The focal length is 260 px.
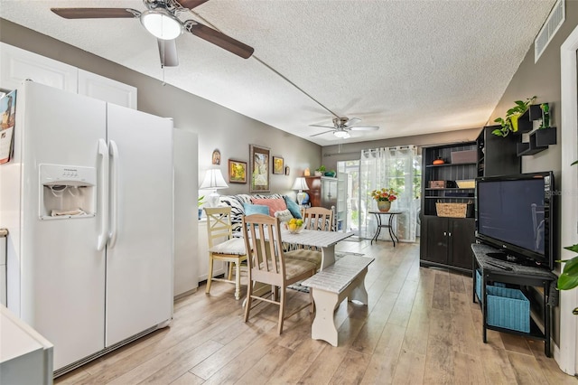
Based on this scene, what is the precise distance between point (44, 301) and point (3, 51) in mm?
1976

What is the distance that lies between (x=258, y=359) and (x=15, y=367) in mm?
1632

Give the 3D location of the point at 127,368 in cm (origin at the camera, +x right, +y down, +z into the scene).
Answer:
(-109, 118, 178)

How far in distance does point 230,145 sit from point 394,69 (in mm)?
2703

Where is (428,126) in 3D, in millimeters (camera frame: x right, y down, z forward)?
(2826, -1344, 5352)

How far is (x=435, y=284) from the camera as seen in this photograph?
3.38 metres

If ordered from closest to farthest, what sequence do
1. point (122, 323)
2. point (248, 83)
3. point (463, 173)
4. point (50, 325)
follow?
1. point (50, 325)
2. point (122, 323)
3. point (248, 83)
4. point (463, 173)

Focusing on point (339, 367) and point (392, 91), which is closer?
point (339, 367)

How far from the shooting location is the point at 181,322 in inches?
94.5

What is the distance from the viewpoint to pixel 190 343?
207 centimetres

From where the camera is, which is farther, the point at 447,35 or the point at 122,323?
the point at 447,35

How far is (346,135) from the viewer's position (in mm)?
4656

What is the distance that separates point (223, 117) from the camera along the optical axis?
431cm

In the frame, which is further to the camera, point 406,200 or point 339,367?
point 406,200

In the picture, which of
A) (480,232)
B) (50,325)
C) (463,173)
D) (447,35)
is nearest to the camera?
(50,325)

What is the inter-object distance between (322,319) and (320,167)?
546 cm

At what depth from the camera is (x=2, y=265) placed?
1.61 metres

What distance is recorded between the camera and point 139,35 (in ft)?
7.77

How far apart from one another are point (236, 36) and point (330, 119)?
2861mm

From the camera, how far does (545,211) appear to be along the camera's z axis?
187cm

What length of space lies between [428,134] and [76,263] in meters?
6.50

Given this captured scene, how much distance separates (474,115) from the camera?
461 centimetres

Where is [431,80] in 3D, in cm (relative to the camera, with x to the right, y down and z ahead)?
(174, -136, 323)
